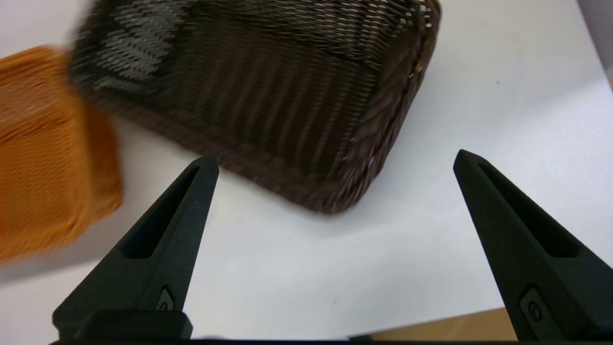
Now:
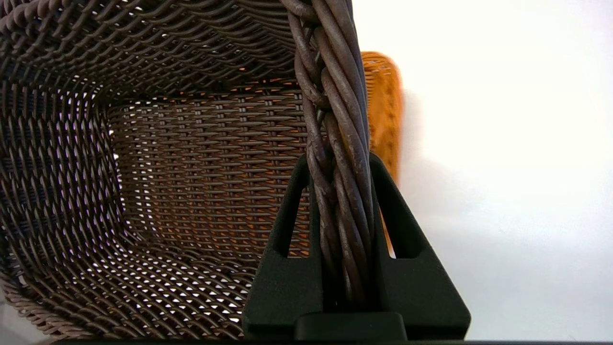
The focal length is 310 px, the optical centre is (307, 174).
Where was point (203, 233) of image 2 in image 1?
out of view
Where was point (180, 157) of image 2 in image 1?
out of view
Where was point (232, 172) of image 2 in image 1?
out of view
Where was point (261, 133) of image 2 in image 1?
out of view
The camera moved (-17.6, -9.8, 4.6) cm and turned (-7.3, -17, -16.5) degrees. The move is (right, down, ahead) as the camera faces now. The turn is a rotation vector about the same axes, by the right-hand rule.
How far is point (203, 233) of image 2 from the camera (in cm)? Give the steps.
In image 1: out of view, so can't triangulate
Estimated depth ≈ 28.2 cm
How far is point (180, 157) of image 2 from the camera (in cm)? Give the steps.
In image 1: out of view, so can't triangulate
Estimated depth ≈ 27.6 cm
